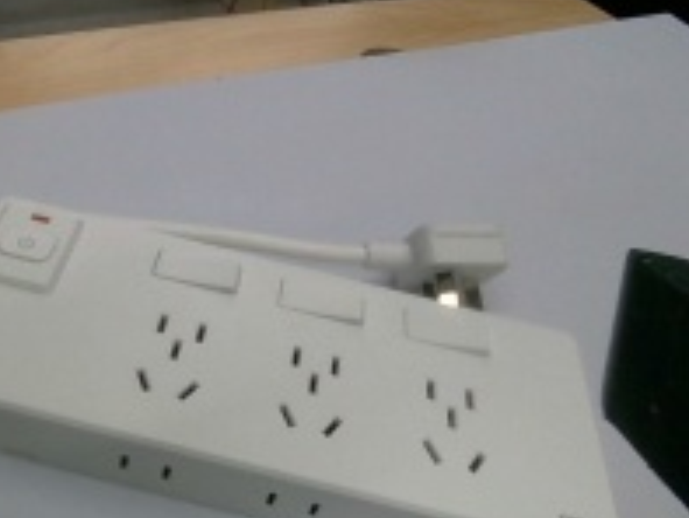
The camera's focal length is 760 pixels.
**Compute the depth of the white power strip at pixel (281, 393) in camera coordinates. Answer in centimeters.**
23.3 centimeters

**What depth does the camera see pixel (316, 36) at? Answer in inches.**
20.0 inches

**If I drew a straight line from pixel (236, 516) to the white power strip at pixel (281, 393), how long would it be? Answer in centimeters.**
3.9 centimeters

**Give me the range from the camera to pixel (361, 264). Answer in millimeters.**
298 millimeters

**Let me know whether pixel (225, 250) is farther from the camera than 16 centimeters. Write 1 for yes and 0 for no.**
1

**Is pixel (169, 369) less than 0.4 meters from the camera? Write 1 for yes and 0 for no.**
1

